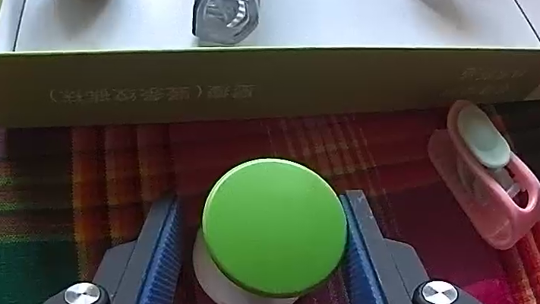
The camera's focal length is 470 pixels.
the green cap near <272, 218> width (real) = 0.030 metres
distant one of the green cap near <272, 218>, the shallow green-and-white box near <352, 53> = the shallow green-and-white box
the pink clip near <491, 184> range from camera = 0.129 metres
